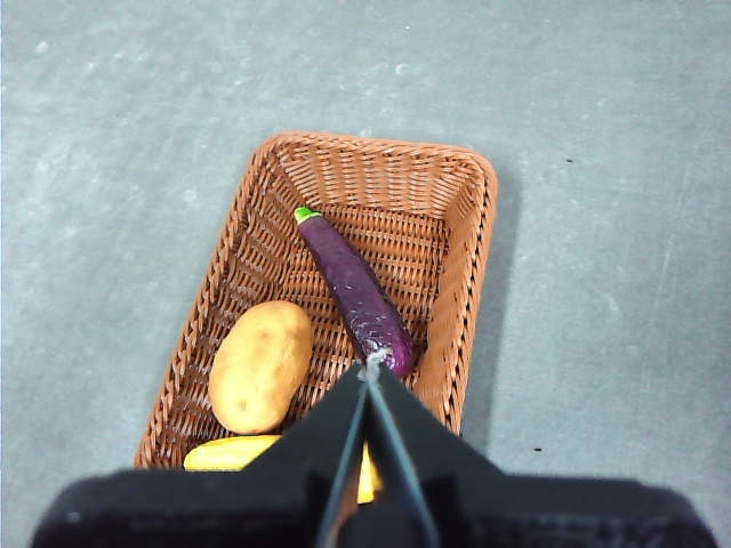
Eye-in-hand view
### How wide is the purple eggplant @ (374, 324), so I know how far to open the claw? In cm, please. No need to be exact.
3 centimetres.

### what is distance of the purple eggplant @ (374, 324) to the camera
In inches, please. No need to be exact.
14 inches.

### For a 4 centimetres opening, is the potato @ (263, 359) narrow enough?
No.

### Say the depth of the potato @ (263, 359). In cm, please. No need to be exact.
33 centimetres.

